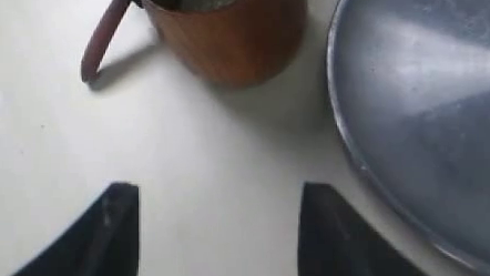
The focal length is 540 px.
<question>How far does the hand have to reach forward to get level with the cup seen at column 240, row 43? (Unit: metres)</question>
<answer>0.124 metres</answer>
